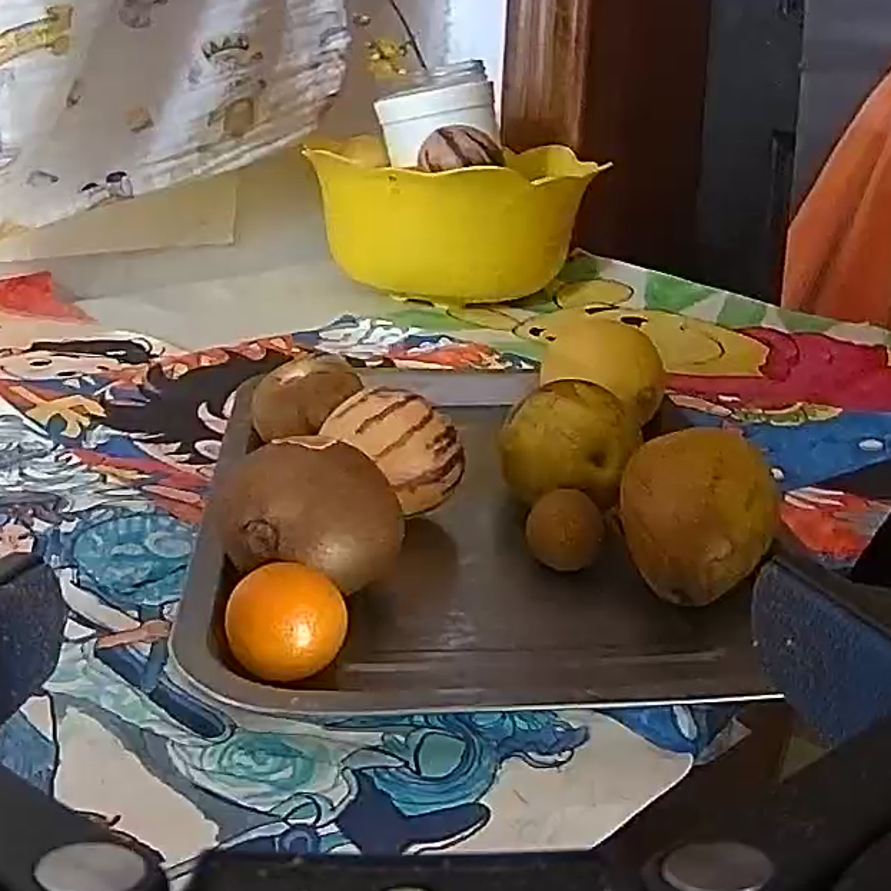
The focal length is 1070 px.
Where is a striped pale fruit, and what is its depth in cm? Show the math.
Location: (414, 445)
Edge pixels: (351, 396), (452, 490)
Apparent size = sqrt((452 - 351)^2 + (490 - 396)^2) = 138 px
Real size: about 4.9 cm
Depth = focal length * real size / apparent size = 1070 * 4.9 / 138 = 38.0 cm
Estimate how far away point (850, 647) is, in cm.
9.9
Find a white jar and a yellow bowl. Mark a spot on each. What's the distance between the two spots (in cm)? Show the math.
White jar: pixel (454, 96), depth: about 69.5 cm
Yellow bowl: pixel (478, 232), depth: about 68.2 cm
Difference across the image: about 9.2 cm
Depth difference = 69.5 - 68.2 = 1.3 cm
Straight-line distance = sqrt(difference across the image^2 + depth difference^2) = sqrt(9.2^2 + 1.3^2) = 9.3 cm
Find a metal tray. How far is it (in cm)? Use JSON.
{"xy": [469, 627], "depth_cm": 31.5}
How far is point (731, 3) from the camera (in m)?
0.956
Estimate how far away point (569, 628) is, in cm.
31.5
